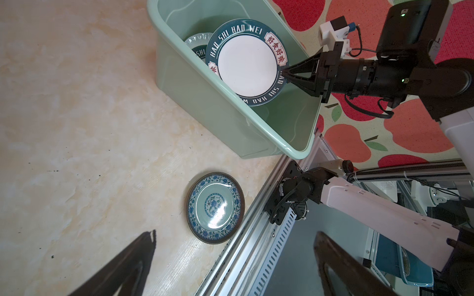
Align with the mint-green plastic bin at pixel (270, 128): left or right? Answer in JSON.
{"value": "right"}
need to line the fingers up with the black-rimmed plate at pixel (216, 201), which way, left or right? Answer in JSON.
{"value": "left"}
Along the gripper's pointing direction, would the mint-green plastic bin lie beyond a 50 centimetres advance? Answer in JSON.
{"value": false}
